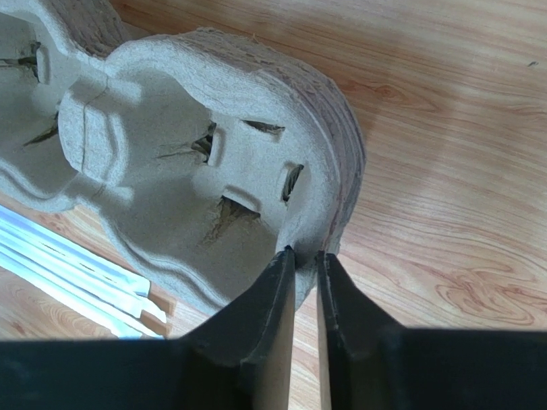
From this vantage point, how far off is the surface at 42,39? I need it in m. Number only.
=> 0.231
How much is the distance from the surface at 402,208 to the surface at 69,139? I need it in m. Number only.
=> 0.151
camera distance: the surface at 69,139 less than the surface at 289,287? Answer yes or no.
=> no
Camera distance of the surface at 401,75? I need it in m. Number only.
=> 0.182
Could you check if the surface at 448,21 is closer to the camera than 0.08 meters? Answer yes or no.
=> no
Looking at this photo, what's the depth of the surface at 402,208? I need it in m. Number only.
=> 0.206
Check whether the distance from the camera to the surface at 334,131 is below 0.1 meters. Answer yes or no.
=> no
